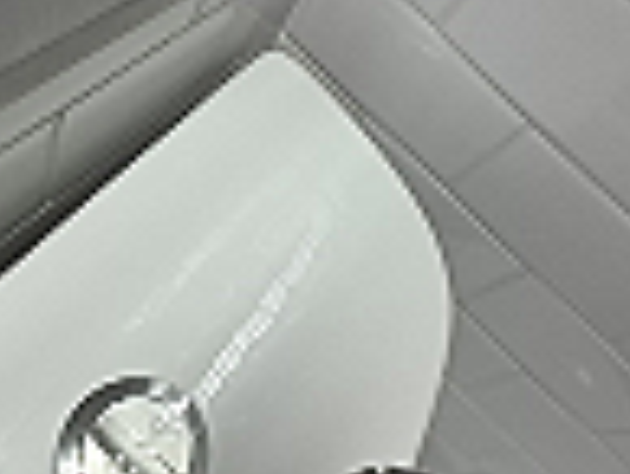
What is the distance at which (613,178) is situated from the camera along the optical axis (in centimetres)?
34.1

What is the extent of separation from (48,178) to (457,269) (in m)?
0.299

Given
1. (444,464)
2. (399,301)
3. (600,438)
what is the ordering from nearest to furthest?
(399,301) < (600,438) < (444,464)

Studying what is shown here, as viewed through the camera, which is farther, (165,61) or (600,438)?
(600,438)

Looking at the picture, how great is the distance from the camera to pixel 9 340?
23.3cm

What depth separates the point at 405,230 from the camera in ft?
1.121

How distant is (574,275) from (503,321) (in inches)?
3.04

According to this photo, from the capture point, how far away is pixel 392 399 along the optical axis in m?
0.289

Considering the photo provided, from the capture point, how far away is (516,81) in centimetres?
34.1

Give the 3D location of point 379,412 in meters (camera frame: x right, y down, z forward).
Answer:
(0.031, 0.086, 0.283)

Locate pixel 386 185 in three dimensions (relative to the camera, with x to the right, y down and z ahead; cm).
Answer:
(4.2, -3.1, 35.3)

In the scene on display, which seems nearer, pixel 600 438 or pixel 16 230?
pixel 16 230

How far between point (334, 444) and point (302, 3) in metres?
0.282

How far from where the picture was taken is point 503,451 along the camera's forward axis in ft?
1.810

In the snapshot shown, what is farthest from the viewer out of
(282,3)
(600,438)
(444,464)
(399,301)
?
(444,464)

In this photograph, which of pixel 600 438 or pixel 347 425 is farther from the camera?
pixel 600 438

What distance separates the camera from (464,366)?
51.1 centimetres

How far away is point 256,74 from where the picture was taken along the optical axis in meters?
0.349

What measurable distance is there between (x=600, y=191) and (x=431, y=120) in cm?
11.0

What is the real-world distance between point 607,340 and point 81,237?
350mm

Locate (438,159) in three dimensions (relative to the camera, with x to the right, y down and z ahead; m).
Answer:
(0.083, -0.052, 0.402)

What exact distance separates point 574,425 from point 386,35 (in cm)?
34.0

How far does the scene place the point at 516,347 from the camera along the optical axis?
0.461 metres
